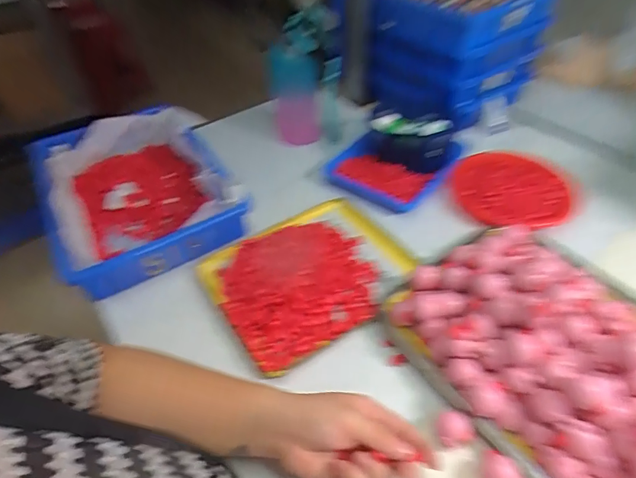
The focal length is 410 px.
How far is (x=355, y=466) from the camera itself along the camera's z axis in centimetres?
33.0

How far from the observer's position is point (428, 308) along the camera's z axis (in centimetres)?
44.9

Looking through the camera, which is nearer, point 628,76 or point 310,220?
point 310,220

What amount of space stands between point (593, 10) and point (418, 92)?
1.185 feet

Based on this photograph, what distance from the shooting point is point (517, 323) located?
403 mm

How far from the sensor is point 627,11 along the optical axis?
837 mm

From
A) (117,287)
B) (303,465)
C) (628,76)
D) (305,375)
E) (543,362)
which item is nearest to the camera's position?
(303,465)

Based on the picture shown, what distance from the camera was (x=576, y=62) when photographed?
903mm

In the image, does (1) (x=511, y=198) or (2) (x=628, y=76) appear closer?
(1) (x=511, y=198)

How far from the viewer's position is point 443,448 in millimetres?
386

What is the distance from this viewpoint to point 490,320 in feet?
1.388

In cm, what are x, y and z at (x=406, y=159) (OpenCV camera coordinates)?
(14.6, -13.1, 67.3)

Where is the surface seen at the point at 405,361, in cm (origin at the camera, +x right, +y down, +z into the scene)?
(9.7, 13.5, 44.8)

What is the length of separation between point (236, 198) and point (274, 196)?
13.80 inches

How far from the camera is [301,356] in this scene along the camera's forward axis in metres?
0.455

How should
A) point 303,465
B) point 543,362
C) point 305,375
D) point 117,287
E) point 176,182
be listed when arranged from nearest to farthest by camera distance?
point 303,465 → point 543,362 → point 305,375 → point 117,287 → point 176,182

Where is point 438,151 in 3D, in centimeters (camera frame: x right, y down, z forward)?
(19.4, -14.1, 65.6)

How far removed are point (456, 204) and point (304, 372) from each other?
341mm

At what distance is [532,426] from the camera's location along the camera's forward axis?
376mm

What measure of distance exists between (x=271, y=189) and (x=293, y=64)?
0.850 ft

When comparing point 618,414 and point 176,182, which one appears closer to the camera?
point 618,414

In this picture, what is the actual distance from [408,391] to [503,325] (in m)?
0.118

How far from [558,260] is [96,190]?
0.701 meters
